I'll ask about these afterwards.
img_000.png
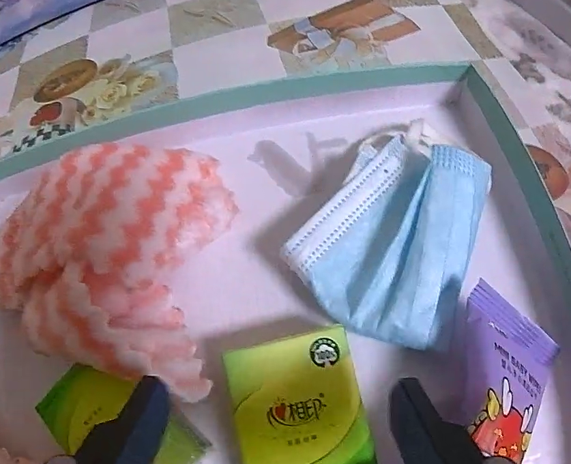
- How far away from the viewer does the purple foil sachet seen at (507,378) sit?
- Approximately 0.127 metres.
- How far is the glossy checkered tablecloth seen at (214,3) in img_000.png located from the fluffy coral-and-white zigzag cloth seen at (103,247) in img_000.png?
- Approximately 0.227 metres.
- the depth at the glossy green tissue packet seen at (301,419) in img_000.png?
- Approximately 0.135 metres.
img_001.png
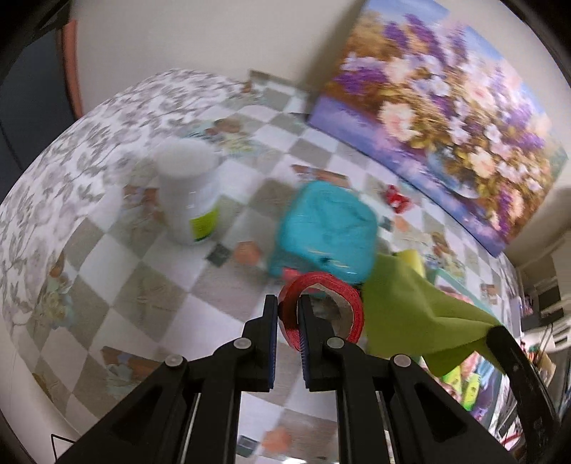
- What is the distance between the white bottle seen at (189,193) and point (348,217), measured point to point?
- Approximately 0.128 metres.
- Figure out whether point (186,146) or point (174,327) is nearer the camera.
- Point (186,146).
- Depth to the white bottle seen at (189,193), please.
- Approximately 0.154 metres.
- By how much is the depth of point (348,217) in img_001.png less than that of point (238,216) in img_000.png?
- 0.027 metres.
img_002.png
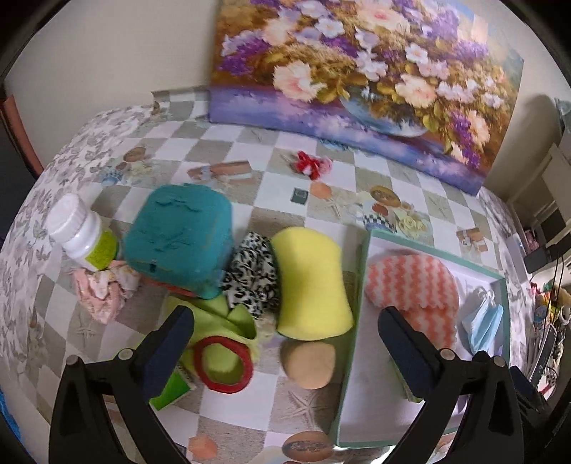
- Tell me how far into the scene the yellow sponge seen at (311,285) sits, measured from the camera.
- Approximately 0.170 metres.
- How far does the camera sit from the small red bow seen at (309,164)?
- Approximately 0.289 metres.
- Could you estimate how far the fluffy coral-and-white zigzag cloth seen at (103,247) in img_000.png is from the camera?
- Approximately 0.147 metres.
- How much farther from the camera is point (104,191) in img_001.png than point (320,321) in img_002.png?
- 0.057 metres.
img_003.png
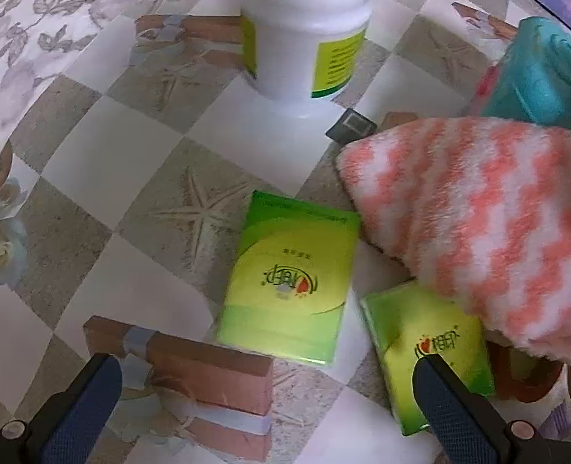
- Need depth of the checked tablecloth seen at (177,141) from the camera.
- Approximately 0.170 metres.
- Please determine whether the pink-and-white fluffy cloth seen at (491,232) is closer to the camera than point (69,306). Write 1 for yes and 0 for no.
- 1
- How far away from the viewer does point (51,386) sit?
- Approximately 0.134 metres.
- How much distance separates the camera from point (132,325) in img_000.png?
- Approximately 0.146 metres.
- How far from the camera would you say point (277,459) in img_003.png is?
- Approximately 0.133 metres.
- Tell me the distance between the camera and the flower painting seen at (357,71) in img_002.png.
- Approximately 0.255 metres.
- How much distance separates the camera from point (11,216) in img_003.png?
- Approximately 0.156 metres.
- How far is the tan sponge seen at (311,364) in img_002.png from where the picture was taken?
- Approximately 0.176 metres.
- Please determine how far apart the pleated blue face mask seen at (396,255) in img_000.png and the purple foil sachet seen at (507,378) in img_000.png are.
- Approximately 0.065 metres.
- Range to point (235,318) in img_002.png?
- Approximately 0.180 metres.
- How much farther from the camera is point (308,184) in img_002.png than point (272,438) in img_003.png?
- 0.159 metres.
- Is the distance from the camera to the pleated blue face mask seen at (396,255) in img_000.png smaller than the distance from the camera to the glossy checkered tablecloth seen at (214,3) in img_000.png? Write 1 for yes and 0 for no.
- 1
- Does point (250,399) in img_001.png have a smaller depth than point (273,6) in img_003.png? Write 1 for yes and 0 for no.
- 0
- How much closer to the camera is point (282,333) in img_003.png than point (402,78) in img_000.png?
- 0.083 metres.
